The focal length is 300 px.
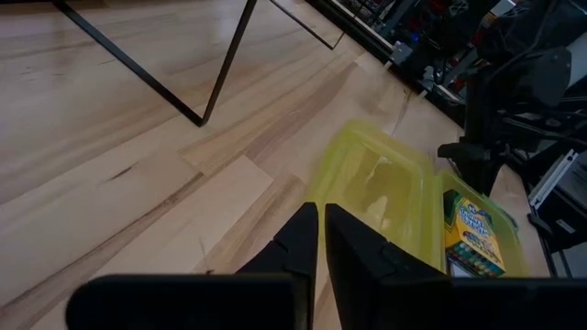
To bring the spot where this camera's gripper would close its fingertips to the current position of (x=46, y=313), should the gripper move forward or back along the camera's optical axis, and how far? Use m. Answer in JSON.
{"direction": "forward", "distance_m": 0.052}

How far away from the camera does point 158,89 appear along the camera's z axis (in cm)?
30.4

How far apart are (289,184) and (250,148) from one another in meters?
0.057

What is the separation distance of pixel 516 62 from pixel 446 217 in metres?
0.245

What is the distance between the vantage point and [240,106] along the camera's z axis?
35.1cm

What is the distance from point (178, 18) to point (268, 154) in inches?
9.44

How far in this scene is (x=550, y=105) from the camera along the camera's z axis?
15.33 inches

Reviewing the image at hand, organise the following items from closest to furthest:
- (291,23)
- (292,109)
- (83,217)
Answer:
(83,217)
(292,109)
(291,23)

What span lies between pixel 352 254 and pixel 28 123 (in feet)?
0.866

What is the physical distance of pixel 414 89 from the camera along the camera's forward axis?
0.709m

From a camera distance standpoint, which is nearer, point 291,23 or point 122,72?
point 122,72

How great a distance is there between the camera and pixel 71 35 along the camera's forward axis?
29.0cm

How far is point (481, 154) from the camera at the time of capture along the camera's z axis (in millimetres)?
426

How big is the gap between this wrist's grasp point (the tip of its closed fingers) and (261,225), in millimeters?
162

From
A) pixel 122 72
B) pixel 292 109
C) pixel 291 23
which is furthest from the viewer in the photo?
pixel 291 23

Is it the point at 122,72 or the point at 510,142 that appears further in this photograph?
the point at 510,142

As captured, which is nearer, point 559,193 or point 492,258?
point 492,258

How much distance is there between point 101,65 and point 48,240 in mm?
182

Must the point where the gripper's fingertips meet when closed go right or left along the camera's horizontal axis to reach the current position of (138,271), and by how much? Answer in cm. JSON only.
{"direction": "left", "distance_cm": 11.4}

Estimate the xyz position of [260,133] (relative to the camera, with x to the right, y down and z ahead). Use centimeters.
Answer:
(-4.1, -3.9, 33.8)

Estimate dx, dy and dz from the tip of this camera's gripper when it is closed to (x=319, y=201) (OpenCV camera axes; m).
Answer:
(0.015, 0.016, 0.201)

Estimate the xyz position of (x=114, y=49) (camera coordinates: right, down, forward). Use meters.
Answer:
(-0.189, -0.123, 0.306)

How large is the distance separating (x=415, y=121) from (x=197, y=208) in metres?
0.490

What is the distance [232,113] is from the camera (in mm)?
336

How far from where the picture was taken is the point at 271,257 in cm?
6.5

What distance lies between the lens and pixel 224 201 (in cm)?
25.9

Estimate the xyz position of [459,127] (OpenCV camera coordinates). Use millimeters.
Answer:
(386, -95, 698)
